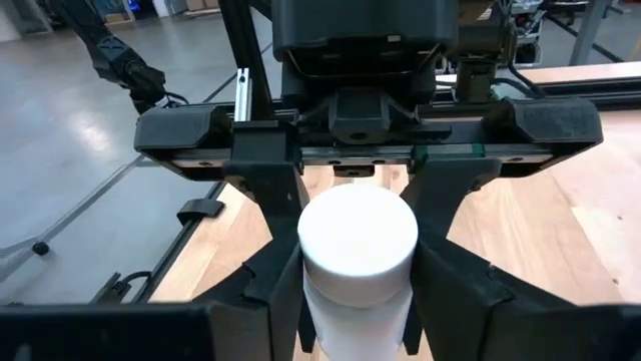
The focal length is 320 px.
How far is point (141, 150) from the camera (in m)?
0.126
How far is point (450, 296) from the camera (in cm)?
7.3
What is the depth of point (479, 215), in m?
0.351
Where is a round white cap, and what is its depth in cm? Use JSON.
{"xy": [357, 222], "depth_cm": 9.8}
